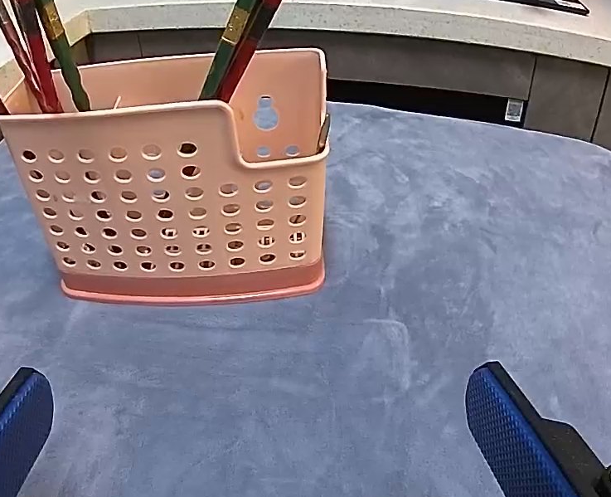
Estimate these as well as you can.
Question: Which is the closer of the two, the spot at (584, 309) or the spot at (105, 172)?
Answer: the spot at (105, 172)

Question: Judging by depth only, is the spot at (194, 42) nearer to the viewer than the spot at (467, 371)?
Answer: no

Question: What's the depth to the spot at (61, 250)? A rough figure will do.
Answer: 31 cm

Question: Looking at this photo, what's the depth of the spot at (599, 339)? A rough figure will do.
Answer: 31 cm

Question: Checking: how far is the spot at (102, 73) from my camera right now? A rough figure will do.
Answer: 28 cm

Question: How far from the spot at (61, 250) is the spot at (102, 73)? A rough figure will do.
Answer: 12 cm

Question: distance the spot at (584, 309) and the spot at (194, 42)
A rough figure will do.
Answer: 63 cm

